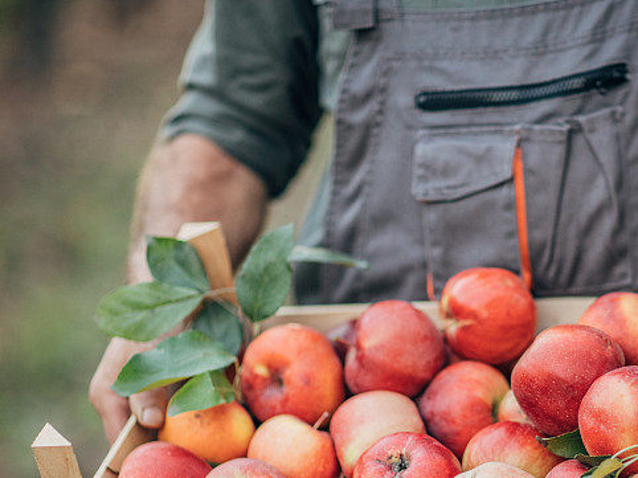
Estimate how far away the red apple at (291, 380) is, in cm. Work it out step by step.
Edges: (239, 375), (344, 375)
Physical size ~ 7.7 cm
Size in the image = 344 - 239 = 105 px
Focal length ~ 3940 px
Depth = focal length * physical size / size in the image = 3940 * 7.7 / 105 = 288.9 cm
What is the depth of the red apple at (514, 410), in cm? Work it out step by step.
Edges: (510, 389), (511, 421)
Physical size ~ 2.3 cm
Size in the image = sqrt((511 - 510)**2 + (421 - 389)**2) = 32 px
Depth = focal length * physical size / size in the image = 3940 * 2.3 / 32 = 283.2 cm
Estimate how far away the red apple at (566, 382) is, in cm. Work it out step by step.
Edges: (602, 332), (531, 426)
Physical size ~ 8.3 cm
Size in the image = sqrt((602 - 531)**2 + (426 - 332)**2) = 118 px
Depth = focal length * physical size / size in the image = 3940 * 8.3 / 118 = 277.1 cm
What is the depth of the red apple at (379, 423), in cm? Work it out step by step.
Edges: (336, 457), (416, 405)
Physical size ~ 6.9 cm
Size in the image = sqrt((416 - 336)**2 + (457 - 405)**2) = 95 px
Depth = focal length * physical size / size in the image = 3940 * 6.9 / 95 = 286.2 cm
